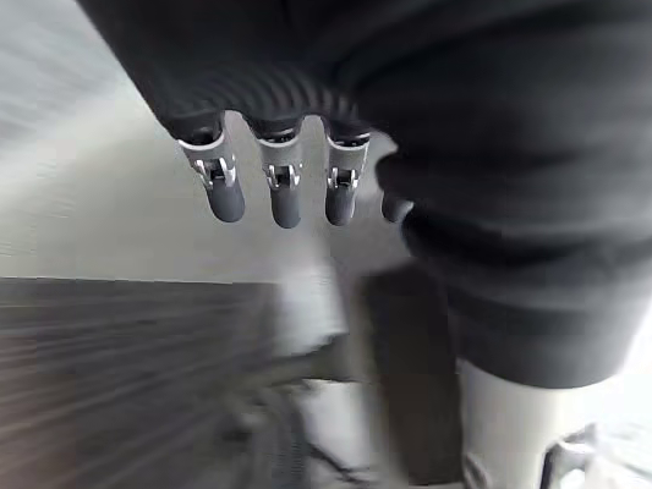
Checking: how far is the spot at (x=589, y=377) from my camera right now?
Roughly 7.4 centimetres.
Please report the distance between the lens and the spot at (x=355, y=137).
Roughly 16.8 centimetres.
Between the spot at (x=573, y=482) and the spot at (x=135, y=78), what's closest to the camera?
The spot at (x=135, y=78).
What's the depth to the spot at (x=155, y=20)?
Roughly 6.7 centimetres.
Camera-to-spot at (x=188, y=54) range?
Roughly 7.2 centimetres.
